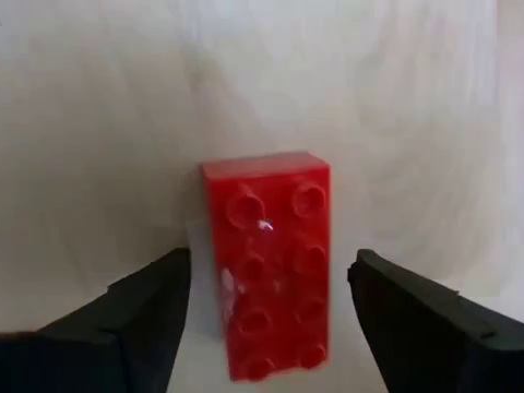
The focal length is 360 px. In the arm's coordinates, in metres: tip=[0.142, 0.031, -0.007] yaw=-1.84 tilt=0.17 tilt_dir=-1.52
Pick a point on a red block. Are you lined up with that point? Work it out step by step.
Red block: pixel (268, 191)
Where the gripper would land: (272, 259)
Gap right in the image ≈ -0.005 m
Gap up in the image ≈ 0.026 m
Image right, in the arm's axes = (cos(yaw), sin(yaw)) = (cos(-1.84), sin(-1.84)) = (-0.266, -0.964)
Image up, in the arm's axes = (-sin(yaw), cos(yaw)) = (0.964, -0.266)
Move = gap right × image right + gap up × image up = -0.005 × (-0.266, -0.964) + 0.026 × (0.964, -0.266) = (0.026, -0.002) m
New position = tip + move = (0.142, 0.031) + (0.026, -0.002) = (0.168, 0.029) m
Distance to move = √(0.026² + (-0.002)²) = 0.026 m
Lined up (within 0.02 m)? 0.026 ≥ 0.02, so no
